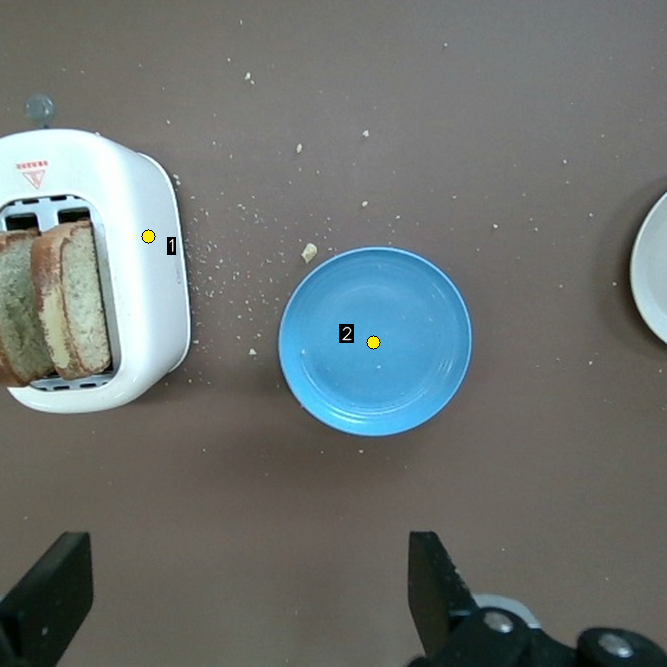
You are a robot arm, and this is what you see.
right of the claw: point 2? yes
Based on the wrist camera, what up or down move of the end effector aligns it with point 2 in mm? Go 23 mm up.
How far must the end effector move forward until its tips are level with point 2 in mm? About 412 mm, forward only.
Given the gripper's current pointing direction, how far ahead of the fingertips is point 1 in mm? 290 mm.
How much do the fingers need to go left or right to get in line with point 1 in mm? 102 mm left or so.
